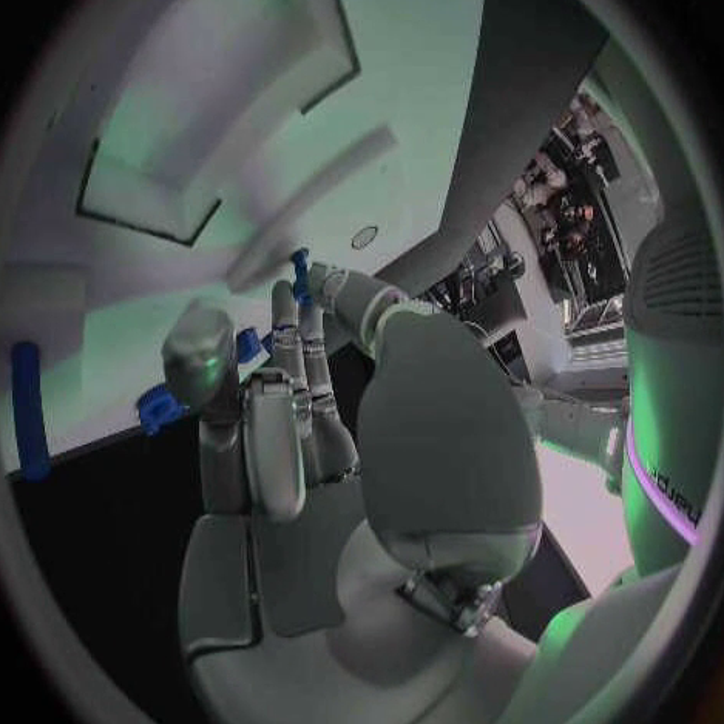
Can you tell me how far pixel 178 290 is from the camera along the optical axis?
7.9cm

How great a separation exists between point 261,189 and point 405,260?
0.750 ft

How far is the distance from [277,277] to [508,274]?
1579 mm

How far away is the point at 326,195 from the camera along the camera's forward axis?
86 millimetres

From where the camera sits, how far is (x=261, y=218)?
0.263ft

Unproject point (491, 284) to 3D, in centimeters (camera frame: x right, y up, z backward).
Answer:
(92.2, 43.5, -126.7)

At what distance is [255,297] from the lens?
0.431ft

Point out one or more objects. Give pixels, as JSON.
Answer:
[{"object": "long blue peg", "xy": [28, 408]}]

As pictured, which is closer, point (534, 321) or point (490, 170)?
point (490, 170)

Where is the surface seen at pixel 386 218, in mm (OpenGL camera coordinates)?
(19, 85, -139)

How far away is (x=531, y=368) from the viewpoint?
223.1cm

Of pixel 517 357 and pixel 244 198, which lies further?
pixel 517 357

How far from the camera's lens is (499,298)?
1.245 m

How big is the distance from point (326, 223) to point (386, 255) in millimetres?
114

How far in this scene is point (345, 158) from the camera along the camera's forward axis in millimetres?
75

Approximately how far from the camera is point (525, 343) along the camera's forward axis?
7.351ft

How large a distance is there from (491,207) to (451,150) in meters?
0.208

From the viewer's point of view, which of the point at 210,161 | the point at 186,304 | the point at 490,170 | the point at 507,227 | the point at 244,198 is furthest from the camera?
the point at 507,227
